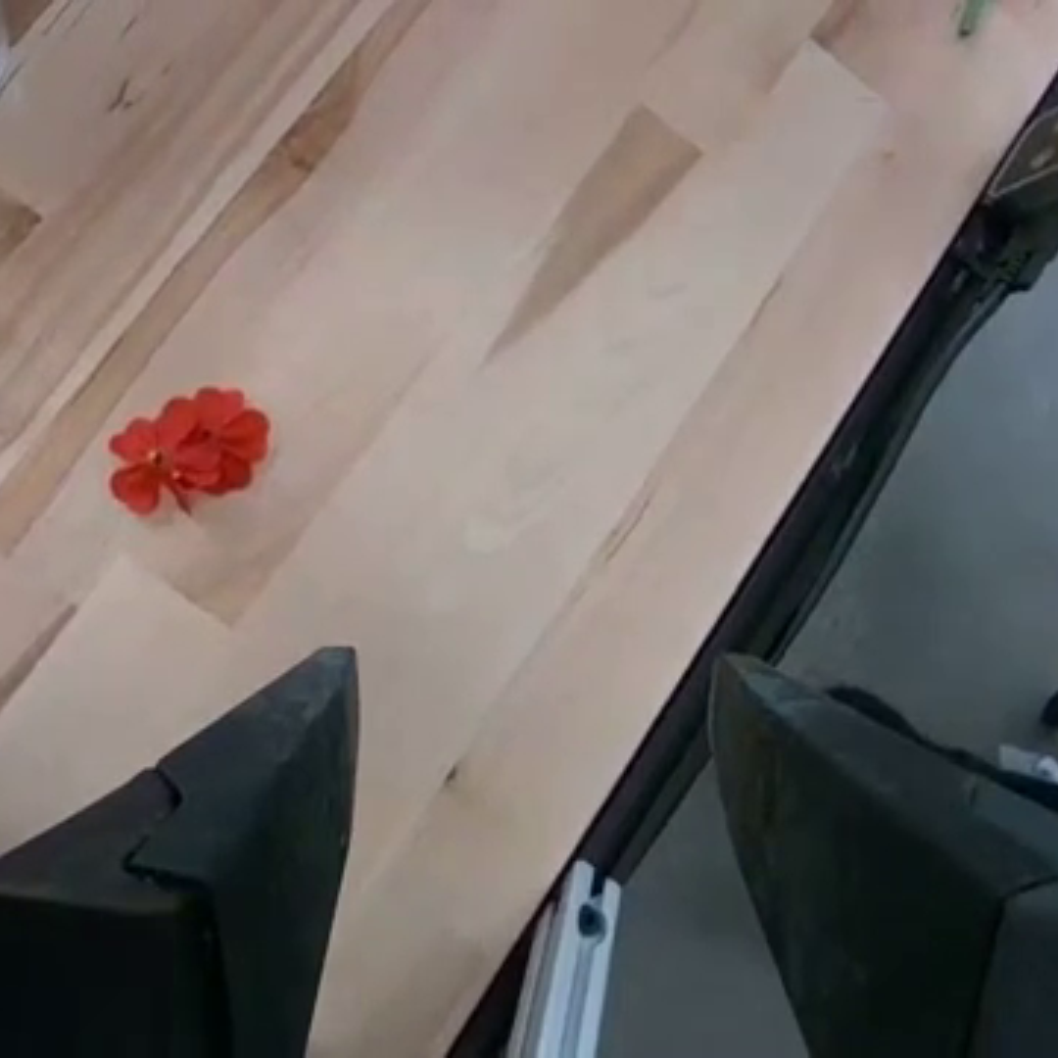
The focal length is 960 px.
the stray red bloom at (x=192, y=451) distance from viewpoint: 310 millimetres
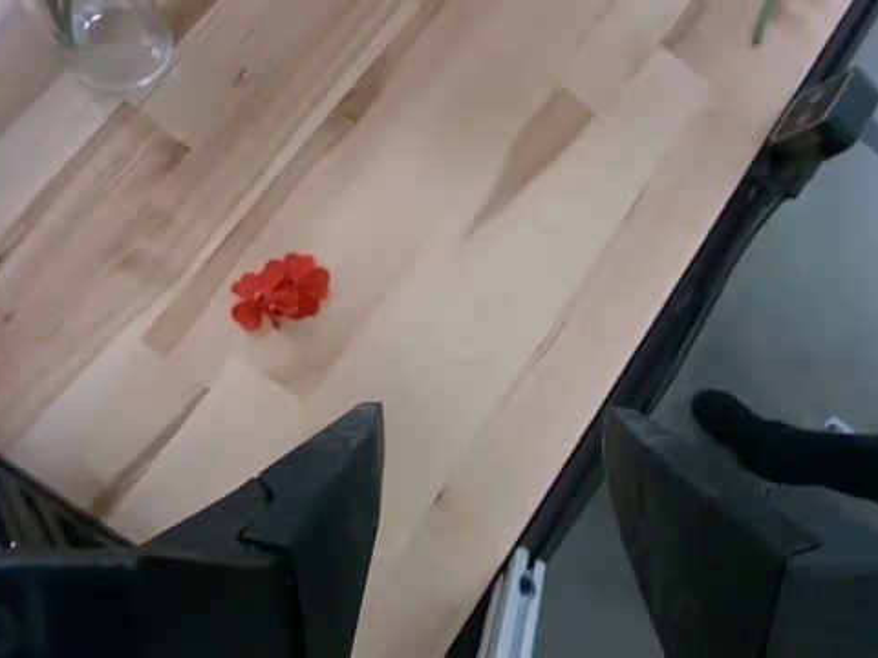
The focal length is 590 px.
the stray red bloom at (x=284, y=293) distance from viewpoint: 314 millimetres
